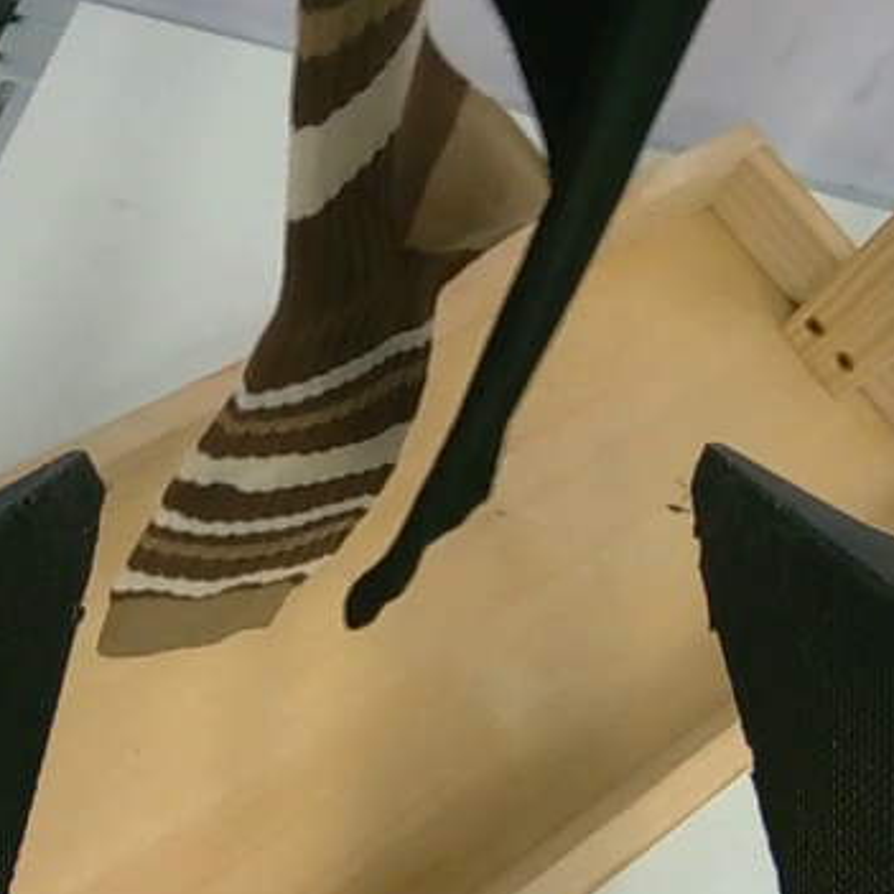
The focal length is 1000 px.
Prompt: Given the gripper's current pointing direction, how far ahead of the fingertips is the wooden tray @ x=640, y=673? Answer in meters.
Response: approx. 0.082 m

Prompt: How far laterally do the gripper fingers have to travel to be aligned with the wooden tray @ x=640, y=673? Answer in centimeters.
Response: right: 10.5 cm

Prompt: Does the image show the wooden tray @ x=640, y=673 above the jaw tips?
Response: no

